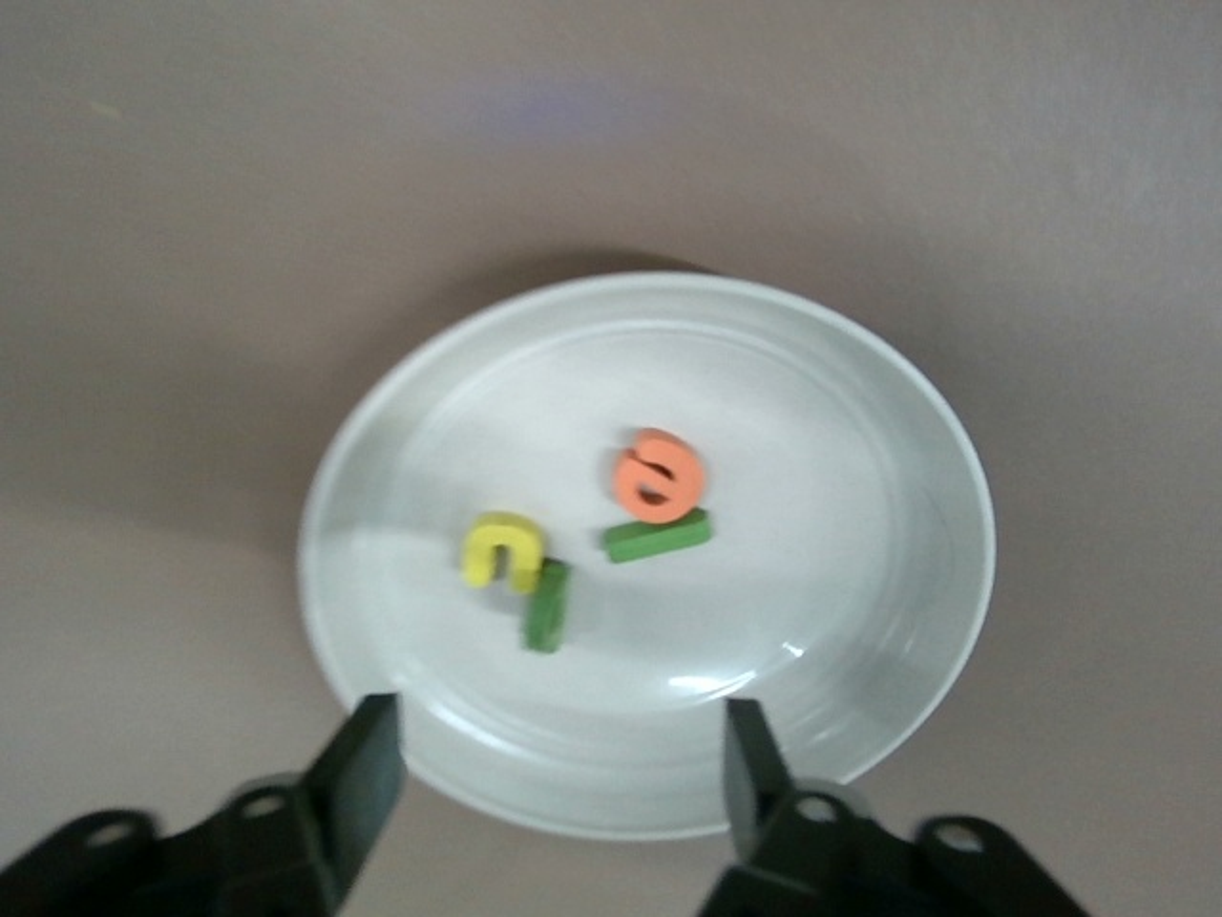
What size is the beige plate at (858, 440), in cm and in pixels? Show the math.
Actual size ~ 19.5 cm
Opposite edges: (300, 556), (993, 556)
Size in the image = 993 - 300 = 693 px
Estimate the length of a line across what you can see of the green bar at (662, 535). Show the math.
Actual size ~ 3.4 cm
Opposite edges: (602, 548), (710, 525)
Size in the image = sqrt((710 - 602)**2 + (548 - 525)**2) = 110 px
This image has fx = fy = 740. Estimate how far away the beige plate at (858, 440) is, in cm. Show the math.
Distance from the camera = focal length * actual size / size in the image = 740 * 19.5 / 693 = 20.8 cm
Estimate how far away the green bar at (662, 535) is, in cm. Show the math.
Distance from the camera = focal length * actual size / size in the image = 740 * 3.4 / 110 = 22.9 cm
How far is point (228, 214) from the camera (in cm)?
18.8
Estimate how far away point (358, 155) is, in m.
0.183
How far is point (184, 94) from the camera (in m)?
0.176
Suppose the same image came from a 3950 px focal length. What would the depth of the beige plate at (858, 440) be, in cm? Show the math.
Distance from the camera = focal length * actual size / size in the image = 3950 * 19.5 / 693 = 111.1 cm
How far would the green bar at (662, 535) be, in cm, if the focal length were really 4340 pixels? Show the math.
Distance from the camera = focal length * actual size / size in the image = 4340 * 3.4 / 110 = 134.1 cm
